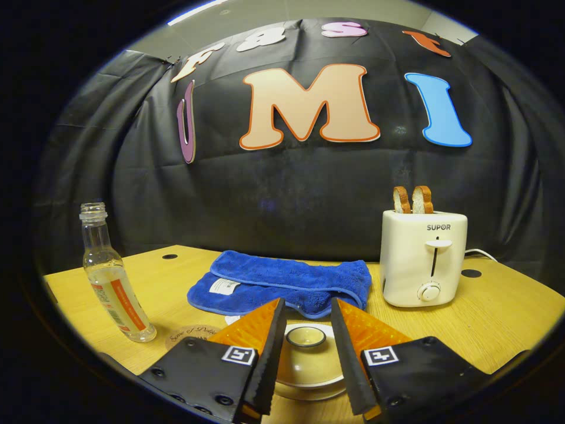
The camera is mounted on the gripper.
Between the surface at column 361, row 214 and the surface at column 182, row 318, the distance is 474 millimeters.
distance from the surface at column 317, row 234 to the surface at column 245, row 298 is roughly 286 millimeters
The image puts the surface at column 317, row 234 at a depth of 500 millimeters.
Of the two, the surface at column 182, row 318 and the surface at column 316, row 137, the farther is the surface at column 316, row 137.
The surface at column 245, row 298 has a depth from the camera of 287 millimeters.
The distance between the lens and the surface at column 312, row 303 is 247 millimeters.
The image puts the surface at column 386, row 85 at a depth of 360 millimeters.
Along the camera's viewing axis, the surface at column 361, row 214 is 446 millimeters out.
